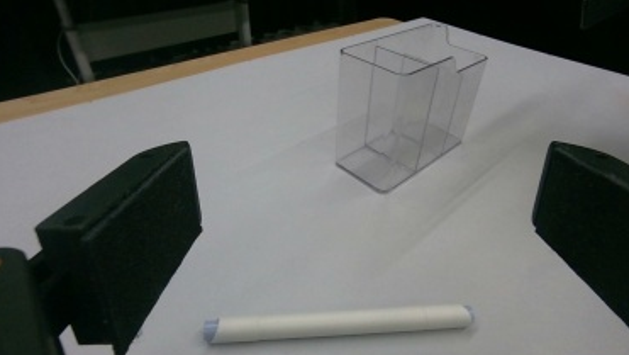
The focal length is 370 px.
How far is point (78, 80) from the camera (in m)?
1.556
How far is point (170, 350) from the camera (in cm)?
19.5
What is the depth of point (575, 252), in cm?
7.9
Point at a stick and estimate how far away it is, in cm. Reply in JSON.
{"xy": [338, 323], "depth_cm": 20.2}
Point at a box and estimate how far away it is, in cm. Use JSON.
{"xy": [411, 102], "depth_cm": 26.0}
